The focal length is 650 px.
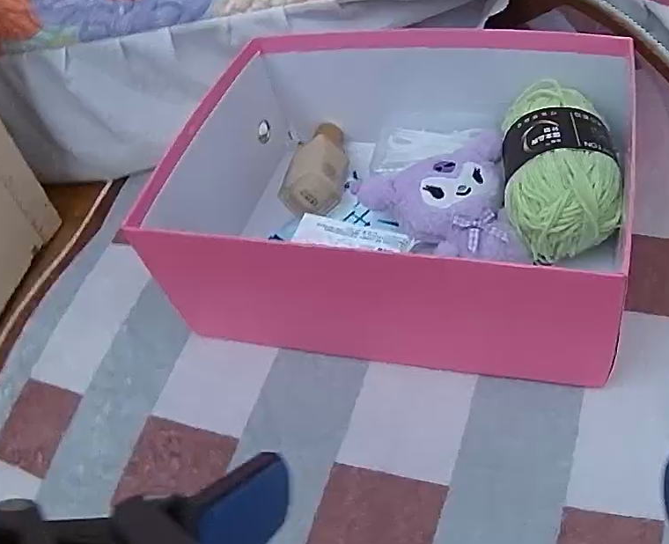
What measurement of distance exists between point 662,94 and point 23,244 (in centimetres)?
53.6

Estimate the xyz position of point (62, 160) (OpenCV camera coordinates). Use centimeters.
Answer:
(-27.2, -11.0, 60.2)

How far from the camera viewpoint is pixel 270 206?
0.519 metres

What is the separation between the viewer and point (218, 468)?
383 mm

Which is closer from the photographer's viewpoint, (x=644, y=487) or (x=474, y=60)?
(x=644, y=487)

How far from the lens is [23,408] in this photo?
1.491ft

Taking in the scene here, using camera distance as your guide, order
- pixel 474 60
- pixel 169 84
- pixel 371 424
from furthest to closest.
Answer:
pixel 169 84 → pixel 474 60 → pixel 371 424

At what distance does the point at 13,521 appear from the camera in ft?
0.268

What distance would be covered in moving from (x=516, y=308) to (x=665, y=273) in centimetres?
15.4

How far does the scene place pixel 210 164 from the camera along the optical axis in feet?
1.518

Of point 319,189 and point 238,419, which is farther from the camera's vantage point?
point 319,189

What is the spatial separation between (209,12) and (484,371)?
0.372 metres

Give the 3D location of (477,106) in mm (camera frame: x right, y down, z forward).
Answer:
(103, -124, 469)

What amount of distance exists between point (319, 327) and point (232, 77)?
20.6 cm

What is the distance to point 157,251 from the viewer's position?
14.98 inches

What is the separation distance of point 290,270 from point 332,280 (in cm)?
2.3

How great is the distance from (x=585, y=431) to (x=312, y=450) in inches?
6.28

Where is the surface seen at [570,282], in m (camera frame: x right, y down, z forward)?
(0.107, 0.004, 0.284)

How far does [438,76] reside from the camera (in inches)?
18.15

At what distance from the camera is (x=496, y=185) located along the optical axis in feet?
1.357

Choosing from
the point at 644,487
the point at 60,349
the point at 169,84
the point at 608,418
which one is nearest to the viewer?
the point at 644,487

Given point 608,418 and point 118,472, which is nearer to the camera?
point 608,418

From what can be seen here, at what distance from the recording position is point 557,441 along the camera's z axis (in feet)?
1.122
